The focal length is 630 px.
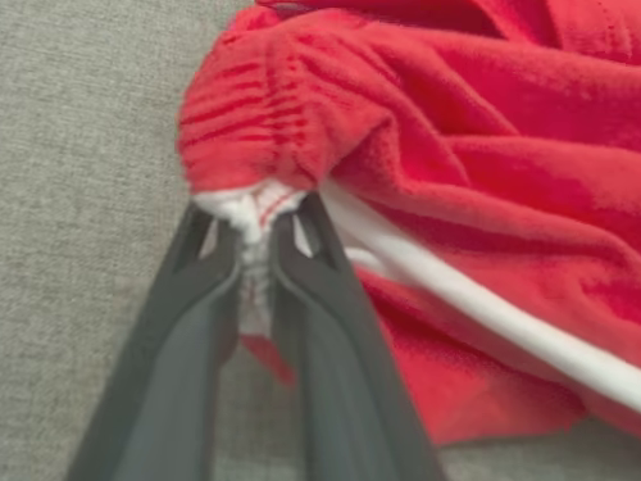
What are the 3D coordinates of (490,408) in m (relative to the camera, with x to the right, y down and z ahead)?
(0.036, 0.035, 0.145)

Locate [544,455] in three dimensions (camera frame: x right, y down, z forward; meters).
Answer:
(0.050, 0.048, 0.158)

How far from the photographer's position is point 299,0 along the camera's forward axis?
0.17 meters

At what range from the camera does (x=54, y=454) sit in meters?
0.12

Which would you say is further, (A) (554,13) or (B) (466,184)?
(A) (554,13)

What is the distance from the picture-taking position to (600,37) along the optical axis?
164 millimetres

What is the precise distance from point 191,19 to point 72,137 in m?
0.07

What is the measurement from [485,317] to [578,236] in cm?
2.6

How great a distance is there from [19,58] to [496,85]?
5.00 inches

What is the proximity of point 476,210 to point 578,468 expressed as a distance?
0.07 metres

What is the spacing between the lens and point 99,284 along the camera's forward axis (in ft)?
0.46

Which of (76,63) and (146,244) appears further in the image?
(76,63)

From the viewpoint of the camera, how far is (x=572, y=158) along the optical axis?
140mm

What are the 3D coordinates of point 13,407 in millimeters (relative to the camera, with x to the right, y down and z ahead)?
(-59, 33, 121)

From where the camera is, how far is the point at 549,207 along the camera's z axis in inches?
5.56

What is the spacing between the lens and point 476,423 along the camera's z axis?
14.4cm

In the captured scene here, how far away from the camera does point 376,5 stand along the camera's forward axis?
0.17 meters

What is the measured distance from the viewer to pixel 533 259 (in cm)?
13.6

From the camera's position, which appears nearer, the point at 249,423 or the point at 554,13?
the point at 249,423

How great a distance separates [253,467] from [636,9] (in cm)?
14.8

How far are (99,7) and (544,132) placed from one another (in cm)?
13.6
